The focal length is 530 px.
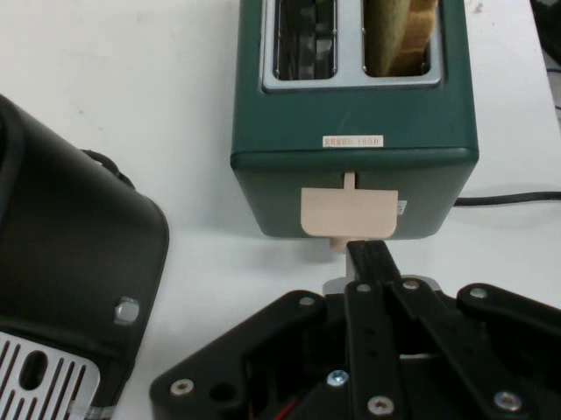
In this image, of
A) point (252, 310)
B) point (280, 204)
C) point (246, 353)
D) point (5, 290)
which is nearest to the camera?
point (246, 353)

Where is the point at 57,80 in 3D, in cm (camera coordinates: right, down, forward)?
(-21.0, -12.2, 50.3)

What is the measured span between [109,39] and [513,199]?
39.0 centimetres

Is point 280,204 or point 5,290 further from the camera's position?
point 280,204

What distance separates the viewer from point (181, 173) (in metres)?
0.455

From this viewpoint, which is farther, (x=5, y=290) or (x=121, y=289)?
(x=121, y=289)

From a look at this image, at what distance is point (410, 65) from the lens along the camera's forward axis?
294 mm

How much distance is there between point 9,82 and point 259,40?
322 mm

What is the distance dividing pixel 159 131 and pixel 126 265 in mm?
155

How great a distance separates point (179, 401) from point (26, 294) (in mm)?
194

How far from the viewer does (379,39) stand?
0.317 meters

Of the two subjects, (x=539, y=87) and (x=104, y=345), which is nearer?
(x=104, y=345)

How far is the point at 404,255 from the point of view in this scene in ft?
1.341

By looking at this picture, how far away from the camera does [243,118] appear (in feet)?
0.927

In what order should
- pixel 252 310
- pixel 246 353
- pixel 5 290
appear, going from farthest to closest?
1. pixel 252 310
2. pixel 5 290
3. pixel 246 353

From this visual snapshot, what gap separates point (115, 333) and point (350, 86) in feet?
0.737

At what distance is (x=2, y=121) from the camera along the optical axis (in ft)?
0.835

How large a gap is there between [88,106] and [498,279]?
0.379 m

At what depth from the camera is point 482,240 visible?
1.334 ft

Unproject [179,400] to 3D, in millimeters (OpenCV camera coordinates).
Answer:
(-20, 39, 107)

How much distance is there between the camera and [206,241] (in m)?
0.431

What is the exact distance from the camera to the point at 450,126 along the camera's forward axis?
0.264m

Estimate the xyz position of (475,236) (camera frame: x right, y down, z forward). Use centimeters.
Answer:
(14.9, 2.1, 40.8)
